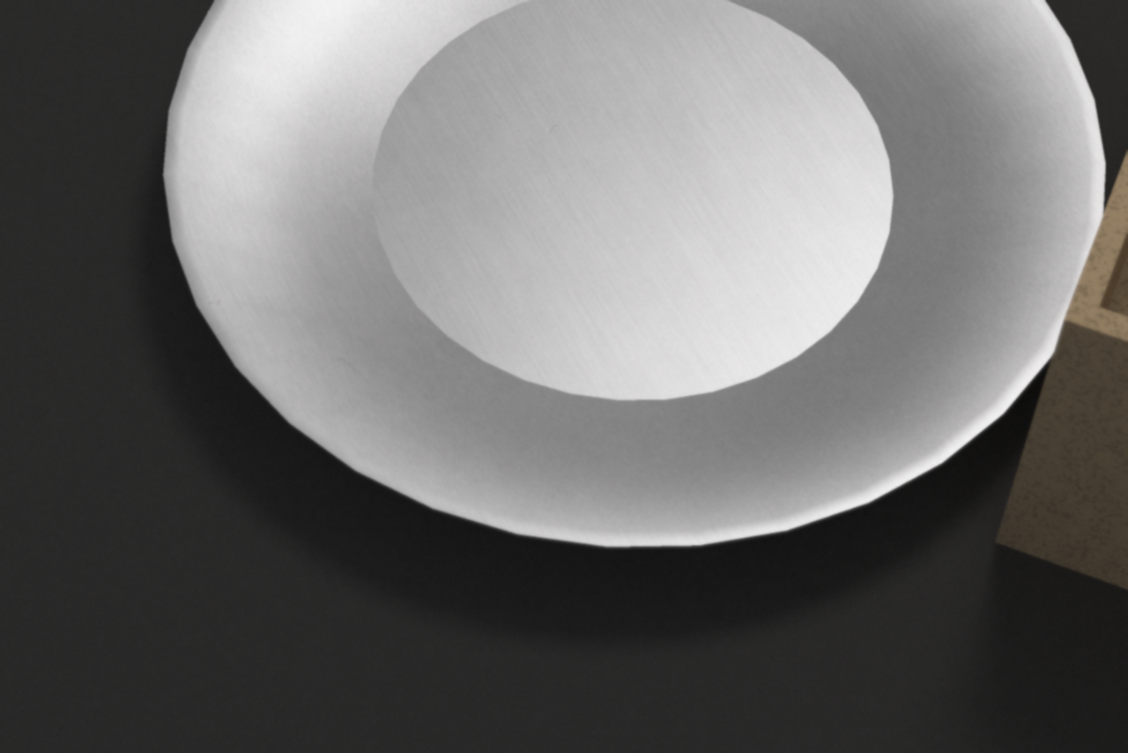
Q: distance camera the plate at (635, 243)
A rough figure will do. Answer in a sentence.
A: Along the camera's viewing axis, the plate at (635, 243) is 51 cm out.
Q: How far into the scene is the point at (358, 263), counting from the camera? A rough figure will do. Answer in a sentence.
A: The point at (358, 263) is at a depth of 51 cm.
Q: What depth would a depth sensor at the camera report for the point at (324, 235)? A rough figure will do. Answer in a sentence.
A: From the lens, the point at (324, 235) is about 51 cm away.
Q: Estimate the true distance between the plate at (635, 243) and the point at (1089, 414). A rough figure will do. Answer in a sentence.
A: The straight-line distance between the plate at (635, 243) and the point at (1089, 414) is 11 cm.
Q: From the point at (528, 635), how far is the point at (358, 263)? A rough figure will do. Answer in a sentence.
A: The distance from the point at (528, 635) to the point at (358, 263) is 9 cm.
